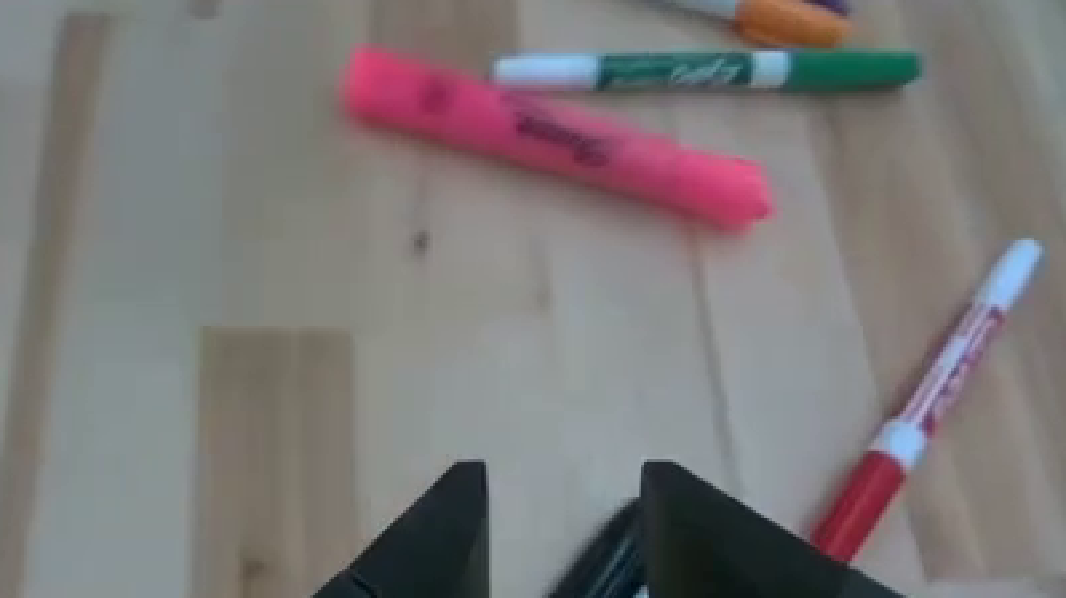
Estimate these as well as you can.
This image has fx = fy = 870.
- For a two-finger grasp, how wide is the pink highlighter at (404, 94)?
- Just about 18 mm.
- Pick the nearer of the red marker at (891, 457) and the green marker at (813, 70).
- the red marker
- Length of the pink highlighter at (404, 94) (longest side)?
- around 120 mm
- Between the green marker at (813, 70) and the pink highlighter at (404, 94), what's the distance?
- Best guess: 127 mm.
